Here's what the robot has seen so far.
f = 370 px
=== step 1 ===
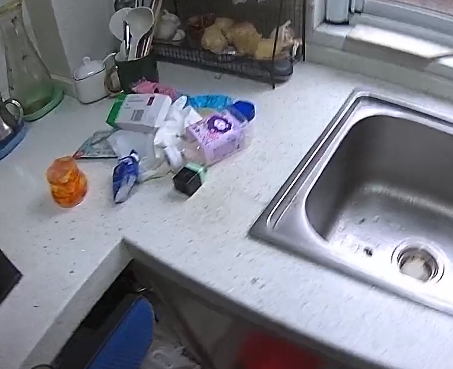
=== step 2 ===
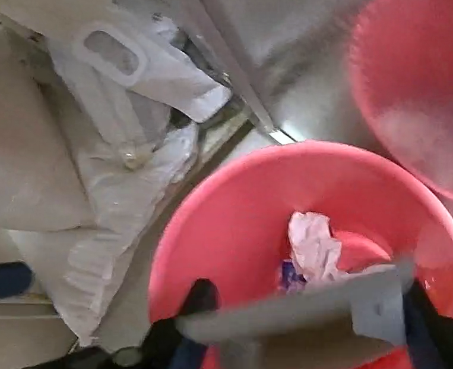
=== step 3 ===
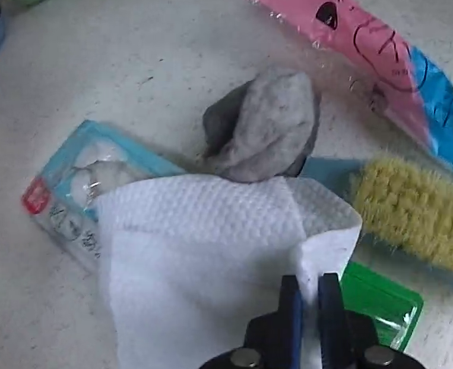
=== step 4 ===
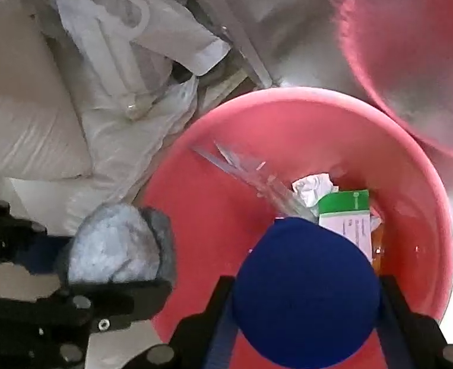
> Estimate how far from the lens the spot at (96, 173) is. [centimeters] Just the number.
37.3
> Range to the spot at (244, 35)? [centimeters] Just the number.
27.8
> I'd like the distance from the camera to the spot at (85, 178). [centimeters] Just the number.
37.2
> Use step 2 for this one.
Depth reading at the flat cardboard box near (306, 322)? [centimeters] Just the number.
9.3
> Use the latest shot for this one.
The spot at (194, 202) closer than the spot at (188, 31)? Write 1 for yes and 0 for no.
1
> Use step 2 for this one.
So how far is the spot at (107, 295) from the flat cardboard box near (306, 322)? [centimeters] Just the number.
35.5
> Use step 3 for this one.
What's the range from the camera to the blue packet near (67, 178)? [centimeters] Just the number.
20.0
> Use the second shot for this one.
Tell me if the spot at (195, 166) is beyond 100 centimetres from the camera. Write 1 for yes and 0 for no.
0
